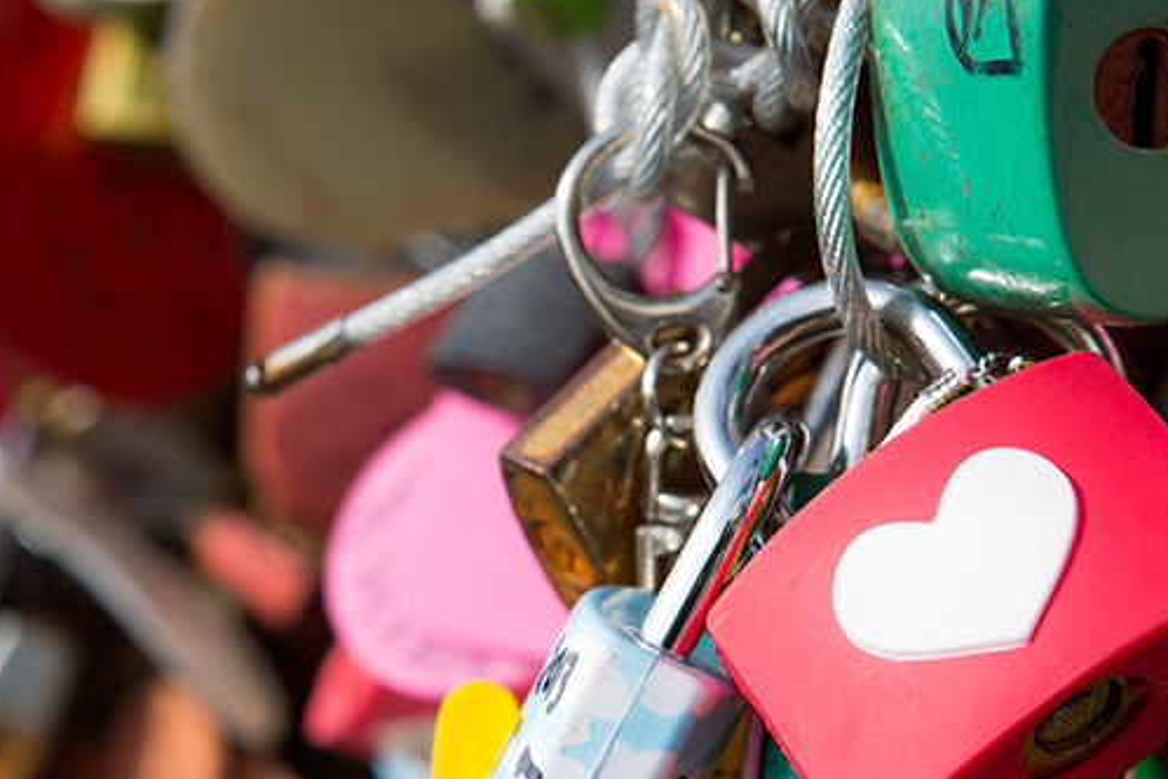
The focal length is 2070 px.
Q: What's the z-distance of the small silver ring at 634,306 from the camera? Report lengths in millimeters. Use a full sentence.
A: From where the picture was taken, the small silver ring at 634,306 is about 186mm away.
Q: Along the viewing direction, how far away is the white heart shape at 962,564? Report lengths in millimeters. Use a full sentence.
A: In camera coordinates, the white heart shape at 962,564 has a depth of 152mm.
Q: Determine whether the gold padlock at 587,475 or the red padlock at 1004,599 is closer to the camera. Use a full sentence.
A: Weighing the gold padlock at 587,475 against the red padlock at 1004,599 for camera distance, the nearer is the red padlock.
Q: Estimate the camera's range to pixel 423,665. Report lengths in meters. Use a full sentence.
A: Looking through the camera, pixel 423,665 is about 0.244m away.
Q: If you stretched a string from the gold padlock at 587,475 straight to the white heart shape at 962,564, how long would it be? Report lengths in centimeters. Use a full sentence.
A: The direct distance between the gold padlock at 587,475 and the white heart shape at 962,564 works out to 4.5cm.
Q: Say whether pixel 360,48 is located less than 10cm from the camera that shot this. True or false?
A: False.
